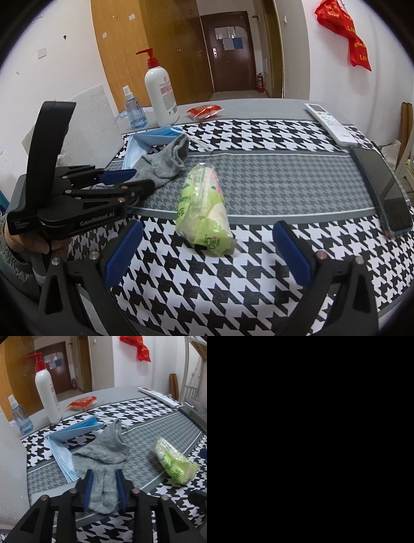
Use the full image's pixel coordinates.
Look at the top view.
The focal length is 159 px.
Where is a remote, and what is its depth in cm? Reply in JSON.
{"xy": [328, 123], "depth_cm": 22.6}
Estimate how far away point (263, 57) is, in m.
2.342
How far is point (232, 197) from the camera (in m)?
0.171
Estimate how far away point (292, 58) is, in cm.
105.2
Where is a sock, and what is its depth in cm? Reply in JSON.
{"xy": [165, 163], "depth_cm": 21.4}
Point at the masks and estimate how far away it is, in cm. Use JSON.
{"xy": [152, 139], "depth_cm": 25.7}
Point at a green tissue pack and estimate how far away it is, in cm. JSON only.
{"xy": [204, 207], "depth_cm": 12.6}
